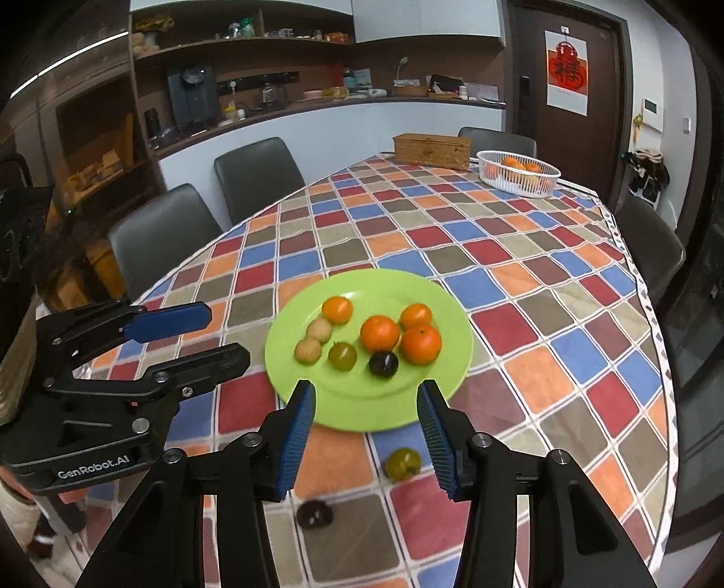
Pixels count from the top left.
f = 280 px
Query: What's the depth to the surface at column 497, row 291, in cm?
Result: ~34.7cm
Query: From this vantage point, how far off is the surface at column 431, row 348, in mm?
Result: ~255mm
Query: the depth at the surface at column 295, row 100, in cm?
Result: ~142.7cm
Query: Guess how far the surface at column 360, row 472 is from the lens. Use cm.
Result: ~20.2cm
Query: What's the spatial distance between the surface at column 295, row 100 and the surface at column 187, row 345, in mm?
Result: ~1841mm
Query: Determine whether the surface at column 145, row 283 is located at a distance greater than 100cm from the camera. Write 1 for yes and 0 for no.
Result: 0
